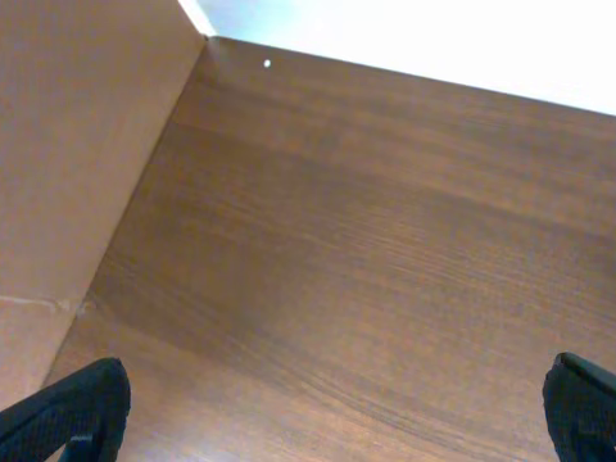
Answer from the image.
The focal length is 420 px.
Input: At what distance from the camera does the brown side wall at (36,153) appear? Answer in a sentence.
Output: The camera is 453 millimeters from the brown side wall at (36,153).
Input: At what distance from the camera does the spot at (51,374) appear? Answer in a sentence.
Output: The camera is 552 millimeters from the spot at (51,374).
Input: At what distance from the camera does the spot at (23,182) appear? Answer in a sentence.
Output: The camera is 450 millimeters from the spot at (23,182).
